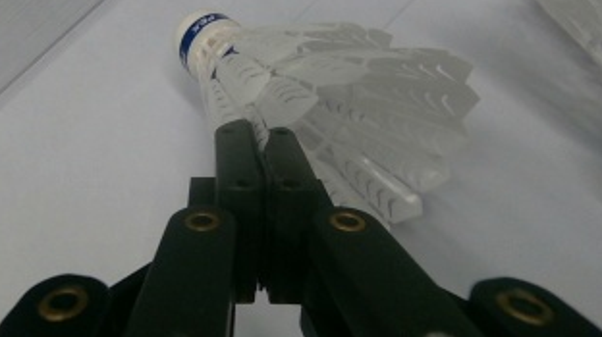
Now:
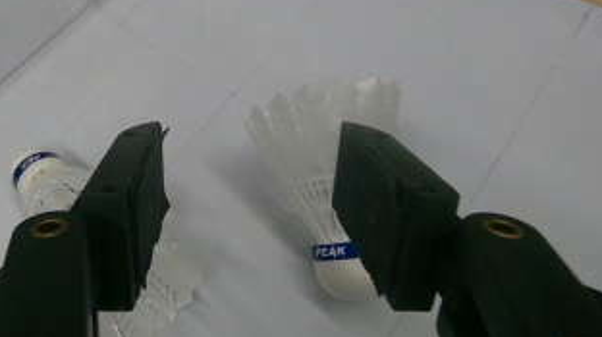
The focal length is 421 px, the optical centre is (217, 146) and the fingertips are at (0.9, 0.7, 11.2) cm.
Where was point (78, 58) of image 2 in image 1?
out of view
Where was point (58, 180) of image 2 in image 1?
[237, 46]
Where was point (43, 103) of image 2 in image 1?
out of view
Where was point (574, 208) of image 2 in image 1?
out of view
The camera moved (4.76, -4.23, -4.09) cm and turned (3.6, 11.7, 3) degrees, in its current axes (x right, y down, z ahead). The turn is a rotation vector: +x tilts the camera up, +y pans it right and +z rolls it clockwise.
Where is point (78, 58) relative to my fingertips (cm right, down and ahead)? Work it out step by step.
Same point in image 1: out of view, so can't triangulate
Depth by eye: about 24.9 cm
Right of the camera = (x - centre x) * depth / focal length = (78 - 217) * 24.9 / 421 = -8.2 cm
Down from the camera = (y - centre y) * depth / focal length = (58 - 146) * 24.9 / 421 = -5.2 cm
From the fingertips = (right, down, depth) - fingertips = (-8.2, -5.2, 24.9) - (0.9, 0.7, 11.2) = (-9.1, -5.9, 13.7) cm
Between the fingers? no
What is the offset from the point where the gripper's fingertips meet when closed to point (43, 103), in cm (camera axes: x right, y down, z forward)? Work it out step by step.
Same point in image 1: out of view, so can't triangulate
Depth by eye: about 23.7 cm
Right of the camera = (x - centre x) * depth / focal length = (43 - 217) * 23.7 / 421 = -9.8 cm
Down from the camera = (y - centre y) * depth / focal length = (103 - 146) * 23.7 / 421 = -2.4 cm
From the fingertips = (right, down, depth) - fingertips = (-9.8, -2.4, 23.7) - (0.9, 0.7, 11.2) = (-10.7, -3.1, 12.5) cm
Between the fingers? no
